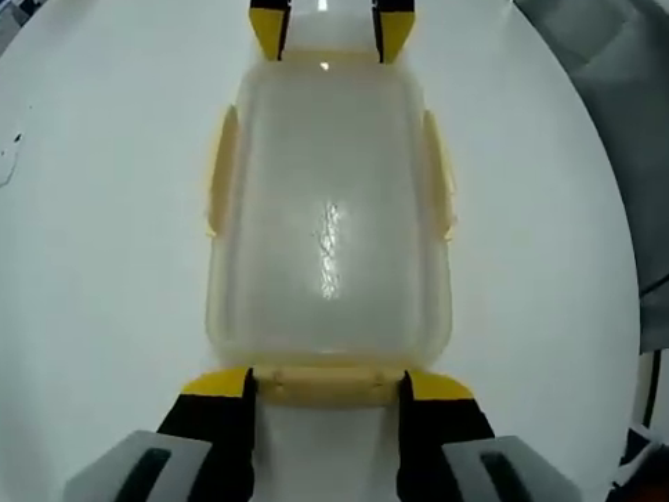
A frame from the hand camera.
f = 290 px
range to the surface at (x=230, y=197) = 14.0 cm
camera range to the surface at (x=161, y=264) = 13.5 cm
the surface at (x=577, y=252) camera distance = 14.4 cm
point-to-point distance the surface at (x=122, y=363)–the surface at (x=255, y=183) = 12.6 cm
